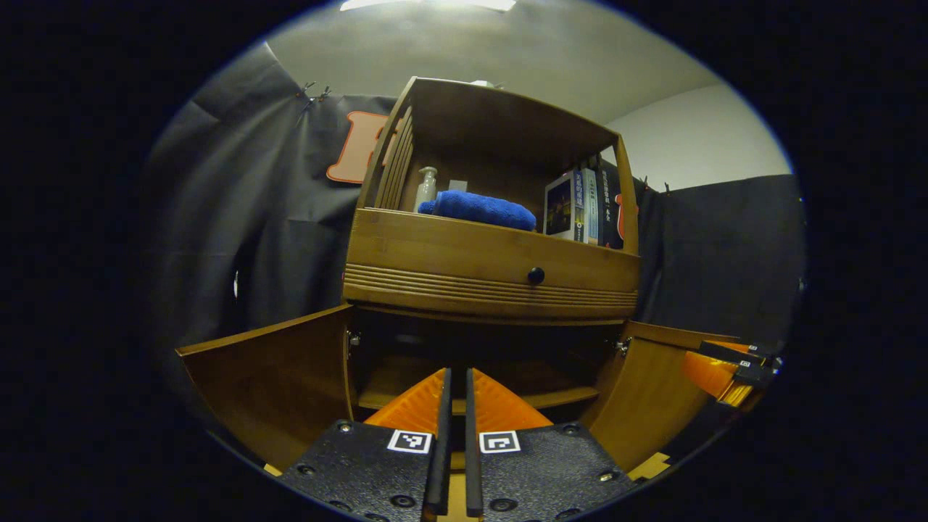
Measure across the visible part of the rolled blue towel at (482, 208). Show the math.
Real size ~ 16.8 cm
Edge pixels: (432, 200), (535, 217)
Size in the image = sqrt((535 - 432)**2 + (217 - 200)**2) = 104 px
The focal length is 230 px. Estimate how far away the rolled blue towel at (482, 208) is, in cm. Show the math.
Distance = focal length * real size / size in the image = 230 * 16.8 / 104 = 37.2 cm
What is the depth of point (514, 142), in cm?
58.6
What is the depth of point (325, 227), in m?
0.59
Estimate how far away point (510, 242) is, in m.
0.33
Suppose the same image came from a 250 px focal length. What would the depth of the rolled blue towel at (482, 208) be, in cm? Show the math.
Distance = focal length * real size / size in the image = 250 * 16.8 / 104 = 40.4 cm
